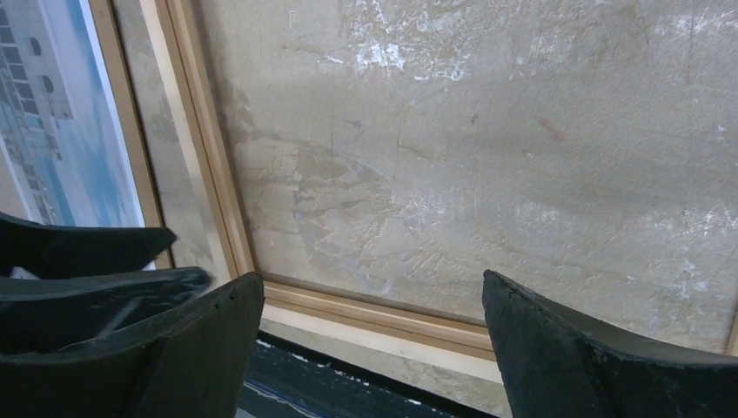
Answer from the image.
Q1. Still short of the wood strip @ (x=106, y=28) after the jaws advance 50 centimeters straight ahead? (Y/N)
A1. N

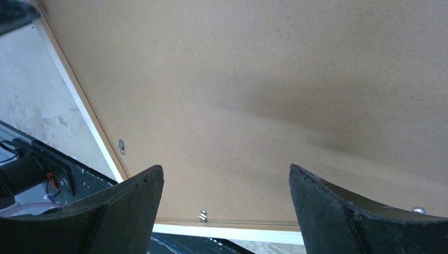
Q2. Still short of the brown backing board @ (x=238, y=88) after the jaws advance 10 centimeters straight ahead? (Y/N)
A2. N

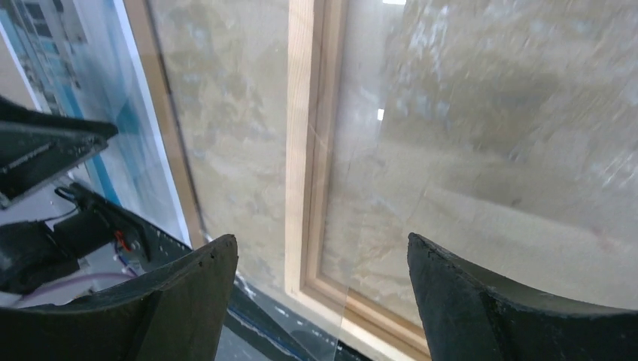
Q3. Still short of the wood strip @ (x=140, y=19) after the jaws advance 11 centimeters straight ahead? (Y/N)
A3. Y

